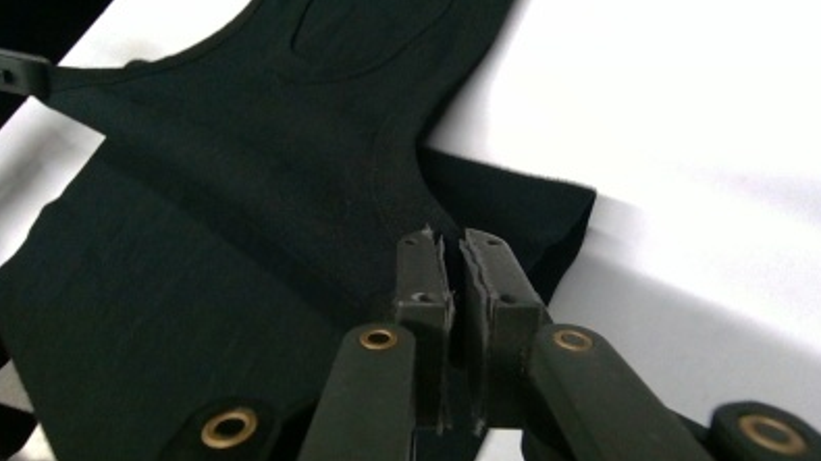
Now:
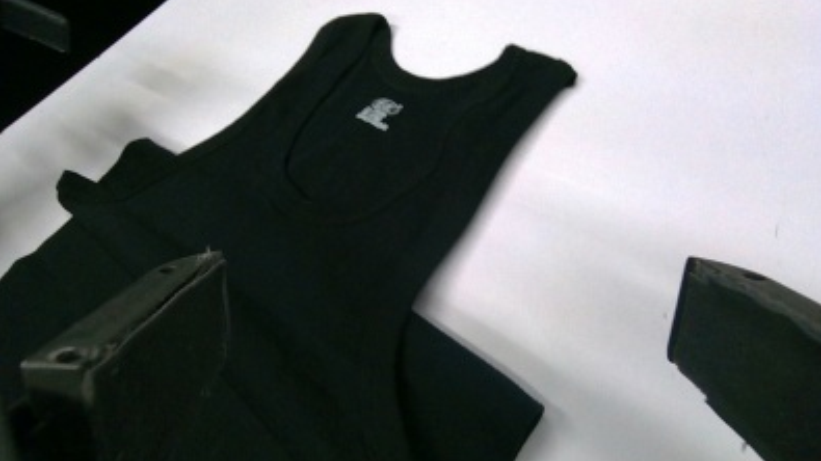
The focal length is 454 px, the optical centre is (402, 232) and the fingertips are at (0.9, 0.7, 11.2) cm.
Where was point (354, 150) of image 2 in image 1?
[362, 13]
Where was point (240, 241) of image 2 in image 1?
[250, 109]
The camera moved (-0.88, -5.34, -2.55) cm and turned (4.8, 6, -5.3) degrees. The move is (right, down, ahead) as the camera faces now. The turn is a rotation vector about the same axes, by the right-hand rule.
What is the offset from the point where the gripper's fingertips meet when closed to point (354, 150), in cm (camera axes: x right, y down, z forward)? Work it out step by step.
Match in image 1: (362, 13)
Lens distortion: small
Without the rotation = (362, 13) rotated by (-4.8, -6, 5.3) degrees = (334, 51)
Parallax in y = 51 - 150 = -99 px
Pixels from centre = 51 - 232 = -181 px
Depth = (focal length * move down - pixels from centre * move ahead) / parallax = (454 * (-5.34) - (-181) * (-2.55)) / (-99) = (-2424.36 - 461.55) / (-99) = -2885.91 / (-99) = 29.2 cm
Right of the camera = (x - centre x) * depth / focal length = (354 - 402) * 29.2 / 454 = -3.1 cm
Down from the camera = (y - centre y) * depth / focal length = (150 - 232) * 29.2 / 454 = -5.3 cm
From the fingertips = (right, down, depth) - fingertips = (-3.1, -5.3, 29.2) - (0.9, 0.7, 11.2) = (-4.0, -6.0, 18.0) cm
Between the fingers? no
